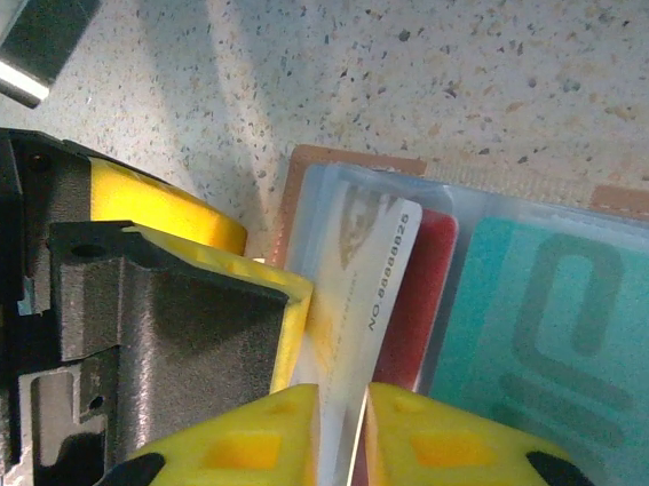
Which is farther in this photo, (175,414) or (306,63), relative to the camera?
(306,63)

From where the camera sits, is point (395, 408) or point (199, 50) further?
point (199, 50)

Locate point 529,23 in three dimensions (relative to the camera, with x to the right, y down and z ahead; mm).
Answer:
(49, -53, 105)

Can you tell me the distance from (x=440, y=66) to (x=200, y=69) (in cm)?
12.0

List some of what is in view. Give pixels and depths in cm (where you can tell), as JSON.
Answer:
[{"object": "red card", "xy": [419, 292], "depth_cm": 11.2}, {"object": "teal-green card", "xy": [562, 328], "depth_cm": 9.0}, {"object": "white credit card", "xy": [366, 271]}]

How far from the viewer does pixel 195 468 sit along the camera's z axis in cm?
6.1

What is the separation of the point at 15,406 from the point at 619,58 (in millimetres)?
135

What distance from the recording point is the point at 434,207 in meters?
0.113

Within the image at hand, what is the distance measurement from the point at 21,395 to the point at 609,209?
0.391ft

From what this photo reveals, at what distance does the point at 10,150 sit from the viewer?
11.6 cm

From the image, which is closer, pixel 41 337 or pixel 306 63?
pixel 41 337

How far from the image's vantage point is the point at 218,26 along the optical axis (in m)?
0.190

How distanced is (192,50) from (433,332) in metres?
0.167

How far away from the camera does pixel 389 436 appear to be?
6.7 centimetres

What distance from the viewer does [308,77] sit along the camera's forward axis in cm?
15.4

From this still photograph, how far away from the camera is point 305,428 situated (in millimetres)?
71

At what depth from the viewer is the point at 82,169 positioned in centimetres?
13.8

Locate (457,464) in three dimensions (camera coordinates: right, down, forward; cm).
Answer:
(2.1, 3.6, 7.1)
